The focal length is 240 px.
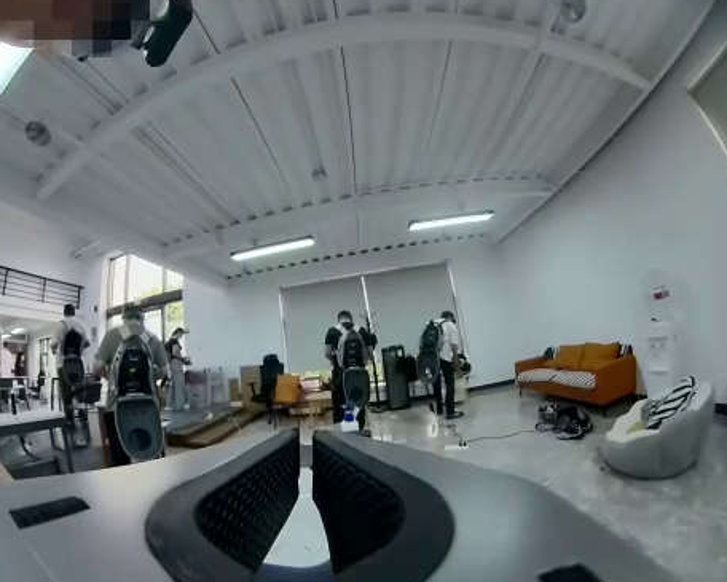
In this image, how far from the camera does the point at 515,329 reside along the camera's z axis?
4.22 metres

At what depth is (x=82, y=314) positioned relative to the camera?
3047mm

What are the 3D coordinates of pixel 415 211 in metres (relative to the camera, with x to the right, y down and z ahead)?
(0.782, -1.170, 3.561)

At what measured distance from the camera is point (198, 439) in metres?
2.27

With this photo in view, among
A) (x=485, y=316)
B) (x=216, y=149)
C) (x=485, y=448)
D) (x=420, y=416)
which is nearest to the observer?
(x=216, y=149)

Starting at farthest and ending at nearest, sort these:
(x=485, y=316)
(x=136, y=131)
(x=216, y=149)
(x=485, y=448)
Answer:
1. (x=485, y=316)
2. (x=485, y=448)
3. (x=216, y=149)
4. (x=136, y=131)

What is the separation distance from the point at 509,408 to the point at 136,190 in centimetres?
522.2

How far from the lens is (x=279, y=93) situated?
1412 mm

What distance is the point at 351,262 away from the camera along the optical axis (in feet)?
15.62

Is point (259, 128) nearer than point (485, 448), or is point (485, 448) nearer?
point (259, 128)

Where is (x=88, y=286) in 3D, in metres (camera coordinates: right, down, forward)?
(-6.048, -0.271, 3.224)

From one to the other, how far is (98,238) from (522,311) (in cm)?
633.5

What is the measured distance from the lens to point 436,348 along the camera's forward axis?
9.764 feet

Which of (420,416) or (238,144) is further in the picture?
(420,416)

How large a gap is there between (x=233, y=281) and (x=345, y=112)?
3.89m

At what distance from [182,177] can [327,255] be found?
3051 mm

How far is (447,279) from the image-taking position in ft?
15.95

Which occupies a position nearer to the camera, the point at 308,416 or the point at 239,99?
the point at 239,99

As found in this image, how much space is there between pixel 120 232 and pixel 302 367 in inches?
145.99

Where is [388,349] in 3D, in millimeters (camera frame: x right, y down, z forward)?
(434, 987, 4043)

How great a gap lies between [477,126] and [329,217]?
1873 millimetres

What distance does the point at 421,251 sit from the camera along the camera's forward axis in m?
4.89

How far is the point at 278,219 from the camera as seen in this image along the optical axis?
113.84 inches
